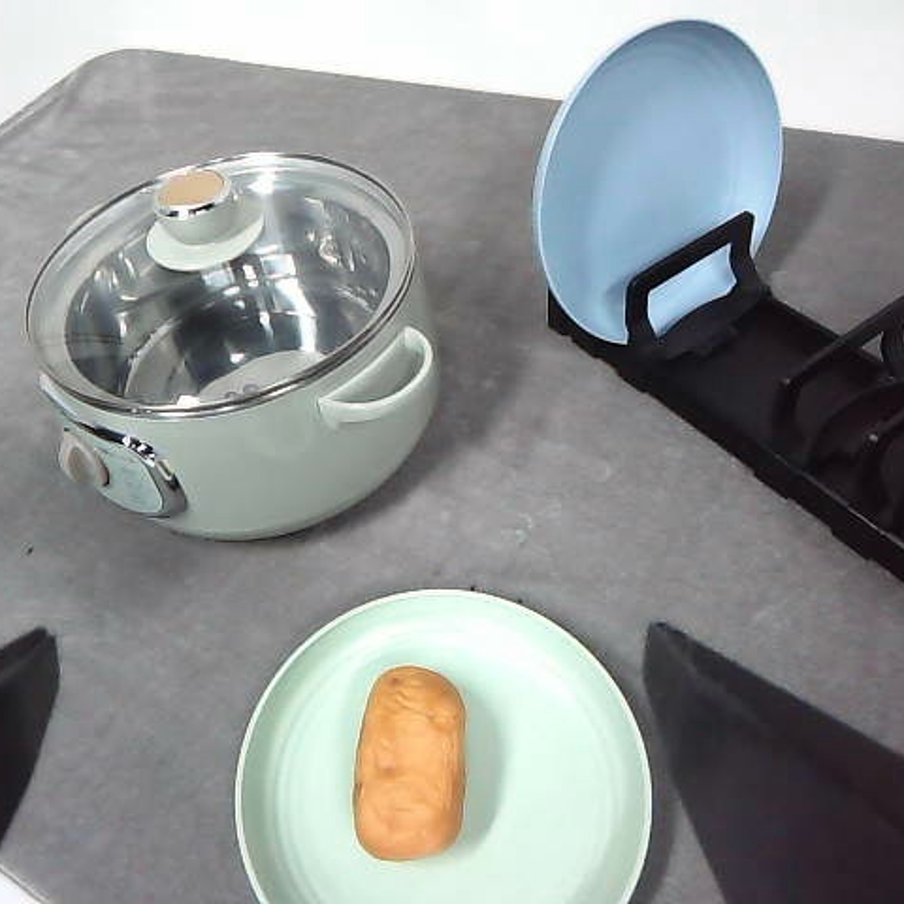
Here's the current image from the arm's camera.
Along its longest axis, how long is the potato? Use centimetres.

8.8

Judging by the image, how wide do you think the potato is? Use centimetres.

5.0

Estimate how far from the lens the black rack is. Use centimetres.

50.8

